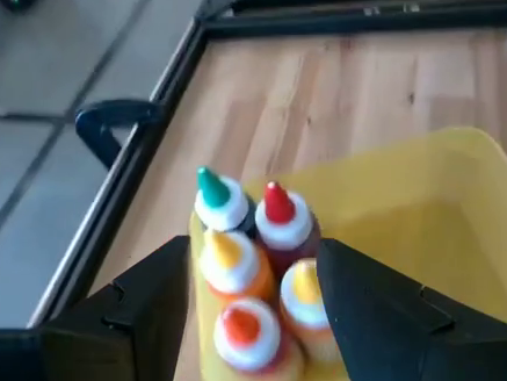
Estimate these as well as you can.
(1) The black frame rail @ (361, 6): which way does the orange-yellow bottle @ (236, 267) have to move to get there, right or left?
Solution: right
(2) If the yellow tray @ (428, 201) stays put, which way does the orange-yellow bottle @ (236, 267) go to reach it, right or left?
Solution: right
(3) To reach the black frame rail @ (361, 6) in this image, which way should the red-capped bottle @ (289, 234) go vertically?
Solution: up
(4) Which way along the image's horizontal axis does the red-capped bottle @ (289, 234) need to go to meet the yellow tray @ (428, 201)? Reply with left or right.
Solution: right
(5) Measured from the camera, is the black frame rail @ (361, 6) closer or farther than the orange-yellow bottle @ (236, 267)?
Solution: farther
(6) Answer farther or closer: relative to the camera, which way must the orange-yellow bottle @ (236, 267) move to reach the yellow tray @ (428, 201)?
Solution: farther
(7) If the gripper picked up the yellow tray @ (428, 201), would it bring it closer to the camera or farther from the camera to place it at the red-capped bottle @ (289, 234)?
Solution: closer
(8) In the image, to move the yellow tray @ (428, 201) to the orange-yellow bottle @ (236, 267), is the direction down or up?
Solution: down
